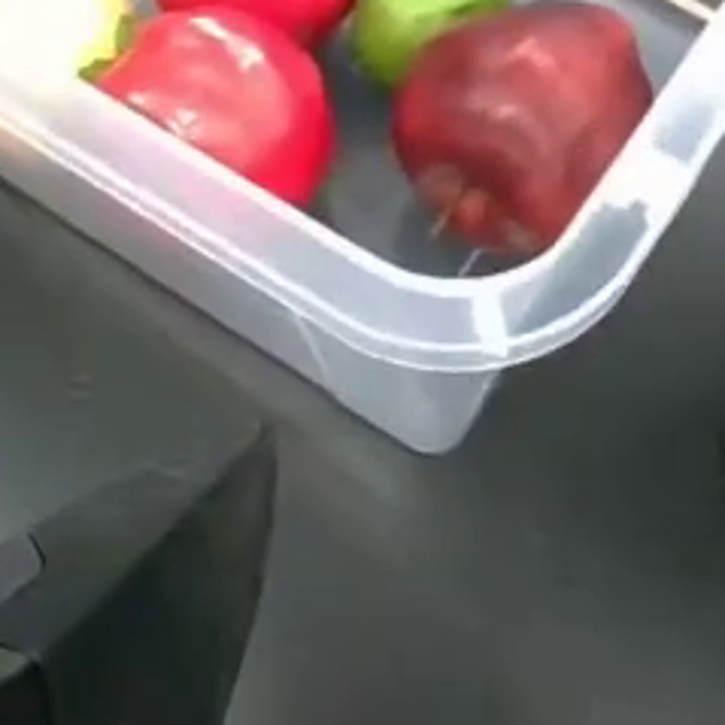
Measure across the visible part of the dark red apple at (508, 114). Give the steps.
Actual span ≈ 7.4 cm
Edge pixels: (437, 216), (587, 3)
Span in pixels = √((587 − 437)² + (216 − 3)²) = 261 px
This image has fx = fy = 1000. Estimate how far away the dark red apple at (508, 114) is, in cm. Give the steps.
Distance from the camera = focal length × actual span / span in pixels = 1000 × 7.4 / 261 = 28.4 cm
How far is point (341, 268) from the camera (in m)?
0.149
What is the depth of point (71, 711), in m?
0.062
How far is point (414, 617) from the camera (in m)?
0.271
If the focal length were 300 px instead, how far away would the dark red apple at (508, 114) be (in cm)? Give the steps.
Distance from the camera = focal length × actual span / span in pixels = 300 × 7.4 / 261 = 8.5 cm
